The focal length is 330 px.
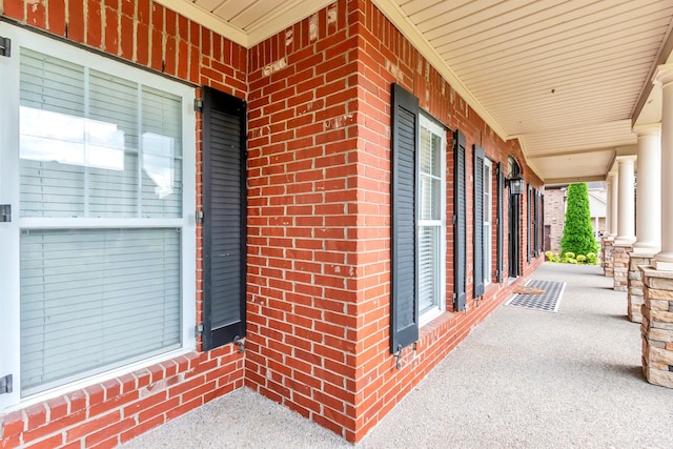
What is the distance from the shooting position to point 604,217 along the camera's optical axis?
18094mm

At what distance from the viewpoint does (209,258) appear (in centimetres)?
223

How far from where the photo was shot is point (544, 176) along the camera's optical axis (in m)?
10.6

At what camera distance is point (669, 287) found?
264cm

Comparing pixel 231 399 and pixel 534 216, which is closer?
pixel 231 399

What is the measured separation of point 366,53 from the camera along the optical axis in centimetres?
195

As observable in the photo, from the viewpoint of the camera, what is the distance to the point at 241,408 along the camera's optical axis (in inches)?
87.7

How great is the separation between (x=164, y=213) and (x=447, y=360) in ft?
8.83

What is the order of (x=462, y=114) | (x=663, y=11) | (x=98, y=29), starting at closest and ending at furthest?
(x=98, y=29) < (x=663, y=11) < (x=462, y=114)

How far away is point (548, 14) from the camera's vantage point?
2191 millimetres

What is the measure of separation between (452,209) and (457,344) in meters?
1.40

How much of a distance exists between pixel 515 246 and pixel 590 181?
20.9 ft

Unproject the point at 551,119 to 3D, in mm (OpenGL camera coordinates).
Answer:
(2936, 1436, -4477)

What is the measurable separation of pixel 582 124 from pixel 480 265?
2.72 metres

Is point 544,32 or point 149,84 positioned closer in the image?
point 149,84

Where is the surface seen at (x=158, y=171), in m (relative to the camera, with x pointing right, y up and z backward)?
(-1.12, 0.33, -2.07)

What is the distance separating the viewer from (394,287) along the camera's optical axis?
219 centimetres

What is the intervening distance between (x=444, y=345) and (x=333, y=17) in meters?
2.80

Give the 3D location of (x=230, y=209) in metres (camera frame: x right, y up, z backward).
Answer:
(-0.77, 0.11, -2.38)

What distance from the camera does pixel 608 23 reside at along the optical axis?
229cm

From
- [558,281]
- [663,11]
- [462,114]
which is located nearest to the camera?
[663,11]

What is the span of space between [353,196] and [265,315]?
115 centimetres
